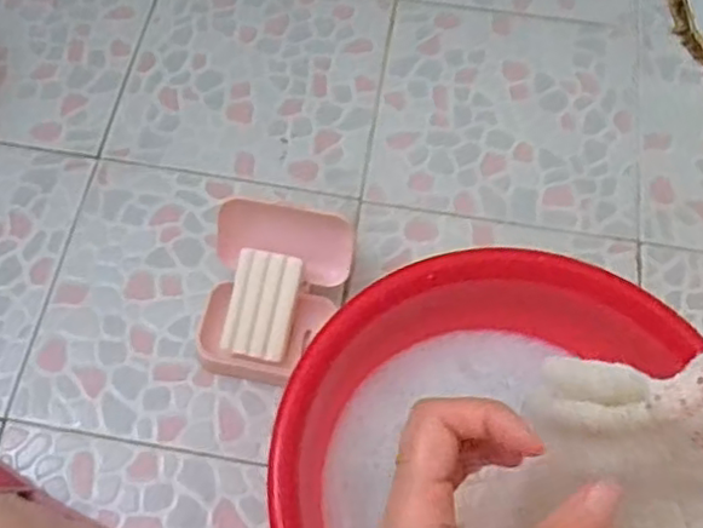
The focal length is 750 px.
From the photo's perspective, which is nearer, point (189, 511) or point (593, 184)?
point (189, 511)

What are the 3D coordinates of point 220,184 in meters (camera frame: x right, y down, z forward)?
(-0.141, -0.086, 0.803)

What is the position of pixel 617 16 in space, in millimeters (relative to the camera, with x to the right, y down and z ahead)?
(324, -301, 926)

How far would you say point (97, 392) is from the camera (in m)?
0.70

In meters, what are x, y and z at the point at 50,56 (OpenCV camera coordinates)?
(-0.349, -0.241, 0.854)

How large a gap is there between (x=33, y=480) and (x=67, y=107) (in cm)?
40.6

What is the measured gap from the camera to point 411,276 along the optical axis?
614mm

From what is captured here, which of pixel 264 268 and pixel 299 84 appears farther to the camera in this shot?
pixel 299 84

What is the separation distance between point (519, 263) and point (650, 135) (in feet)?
1.08

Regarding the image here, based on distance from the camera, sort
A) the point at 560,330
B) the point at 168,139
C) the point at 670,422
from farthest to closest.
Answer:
the point at 168,139 → the point at 560,330 → the point at 670,422

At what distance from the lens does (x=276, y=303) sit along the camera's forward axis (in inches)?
27.22

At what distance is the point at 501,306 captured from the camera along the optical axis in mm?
642

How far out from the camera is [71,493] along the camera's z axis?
66.5 cm

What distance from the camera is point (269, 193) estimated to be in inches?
31.67

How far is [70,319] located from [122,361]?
0.232 ft

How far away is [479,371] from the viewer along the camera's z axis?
671 mm

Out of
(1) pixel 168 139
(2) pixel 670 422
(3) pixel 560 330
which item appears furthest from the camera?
(1) pixel 168 139

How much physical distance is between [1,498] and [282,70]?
0.54m

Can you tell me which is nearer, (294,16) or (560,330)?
(560,330)

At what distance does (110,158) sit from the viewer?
2.645 feet

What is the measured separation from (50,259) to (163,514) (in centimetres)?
28.6

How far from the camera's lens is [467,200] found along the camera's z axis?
2.638ft

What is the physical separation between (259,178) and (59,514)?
38.8 cm
